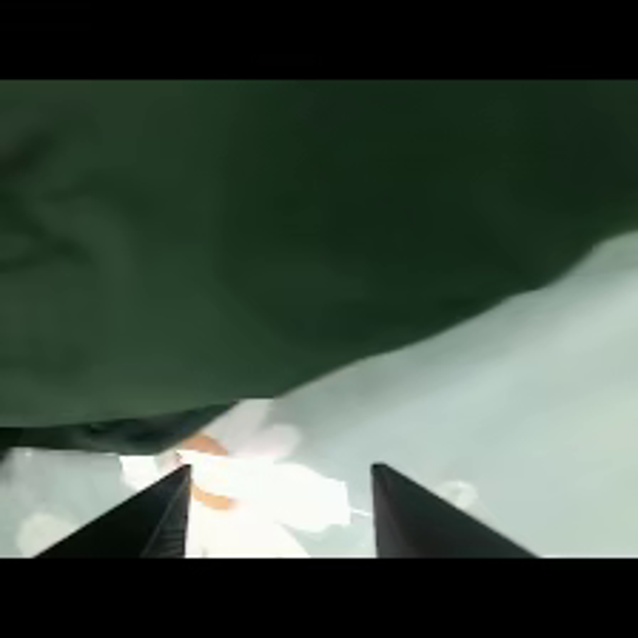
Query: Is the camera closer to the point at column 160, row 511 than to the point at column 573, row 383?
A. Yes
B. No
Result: A.
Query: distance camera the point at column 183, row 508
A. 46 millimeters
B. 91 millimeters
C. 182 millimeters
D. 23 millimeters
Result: C.
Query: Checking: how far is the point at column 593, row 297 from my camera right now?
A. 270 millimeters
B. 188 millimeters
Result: B.
